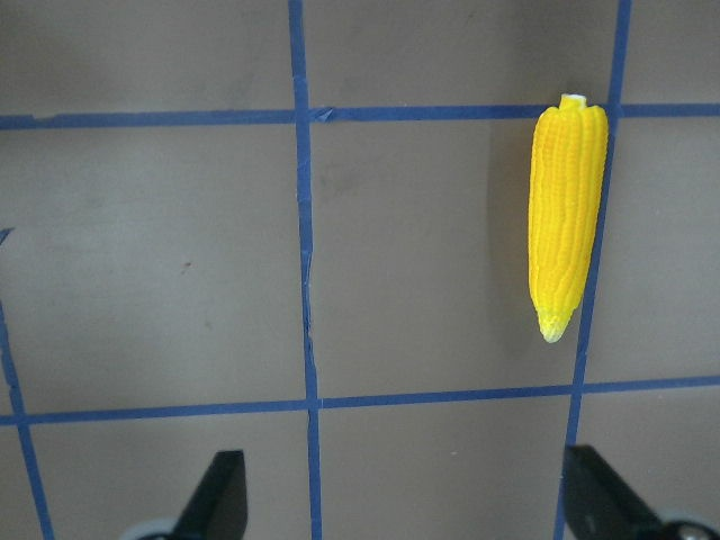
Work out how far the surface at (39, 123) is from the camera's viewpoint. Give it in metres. It's 0.369m away.
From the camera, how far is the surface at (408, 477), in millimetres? Approximately 486mm.
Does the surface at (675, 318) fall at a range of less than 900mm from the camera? yes
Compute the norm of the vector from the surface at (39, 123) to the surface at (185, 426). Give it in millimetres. That's roughly 267mm.
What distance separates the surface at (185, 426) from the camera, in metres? It's about 0.452m away.
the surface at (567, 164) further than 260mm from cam yes
